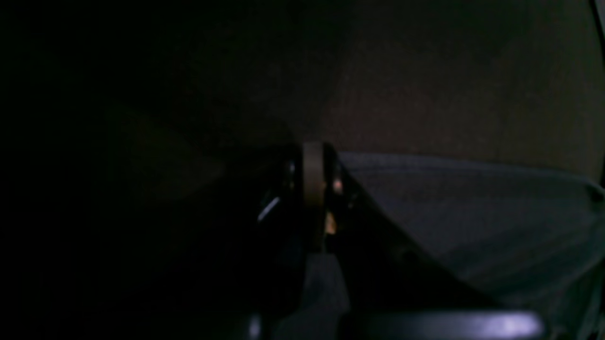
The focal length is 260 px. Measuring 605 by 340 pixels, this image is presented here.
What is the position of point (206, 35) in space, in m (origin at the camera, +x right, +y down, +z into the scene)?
(-0.040, -0.054, 0.101)

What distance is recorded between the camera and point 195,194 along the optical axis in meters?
0.105

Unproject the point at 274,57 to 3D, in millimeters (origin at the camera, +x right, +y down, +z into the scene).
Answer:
(-14, -50, 112)

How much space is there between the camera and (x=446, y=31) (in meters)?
0.147

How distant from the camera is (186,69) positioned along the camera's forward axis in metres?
0.100

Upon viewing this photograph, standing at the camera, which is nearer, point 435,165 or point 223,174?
point 223,174

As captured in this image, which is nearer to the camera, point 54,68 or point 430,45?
point 54,68

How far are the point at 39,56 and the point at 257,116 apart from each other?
7.5 centimetres

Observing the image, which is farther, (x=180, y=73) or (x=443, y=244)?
(x=443, y=244)

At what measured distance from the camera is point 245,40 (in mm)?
107

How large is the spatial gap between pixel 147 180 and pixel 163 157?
1.0cm

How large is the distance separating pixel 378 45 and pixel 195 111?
9.5 cm

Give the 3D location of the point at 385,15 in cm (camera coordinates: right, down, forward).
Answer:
(4.0, -8.1, 13.1)

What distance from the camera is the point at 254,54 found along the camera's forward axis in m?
0.109

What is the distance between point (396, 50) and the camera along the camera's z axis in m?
0.135

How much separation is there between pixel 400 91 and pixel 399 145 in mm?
29

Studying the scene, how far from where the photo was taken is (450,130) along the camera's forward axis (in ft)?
0.507

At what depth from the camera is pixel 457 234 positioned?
0.165 meters

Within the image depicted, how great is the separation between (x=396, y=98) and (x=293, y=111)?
6.0 cm

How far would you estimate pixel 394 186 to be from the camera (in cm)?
14.4

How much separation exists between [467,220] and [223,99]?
165 mm
